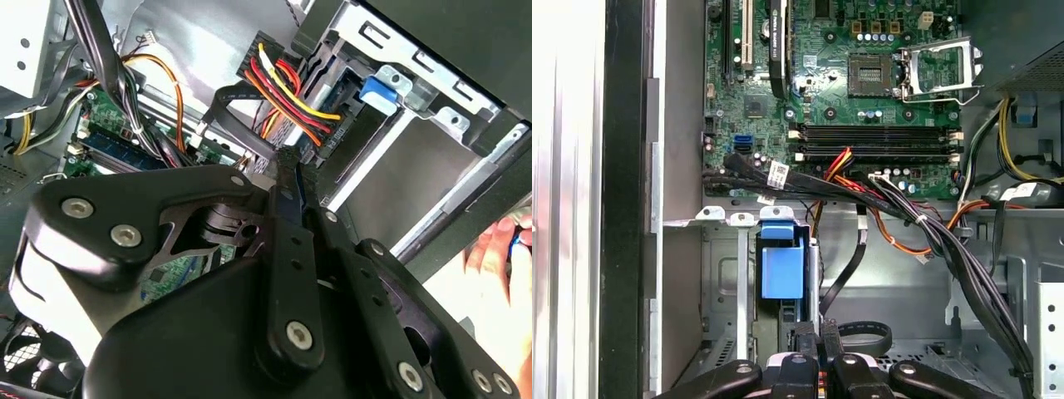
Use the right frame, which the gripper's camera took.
What's the camera depth reading for the motherboard at [839, 92]? (in mm) A rough figure will do. Just the number.
Answer: 314
Is point [1050, 46] at less than 100 mm from the camera? True or false?
Answer: false
how far away is point [955, 210] from the camera in this shot
(in mm) A rough figure will do. Just the number.
Answer: 309
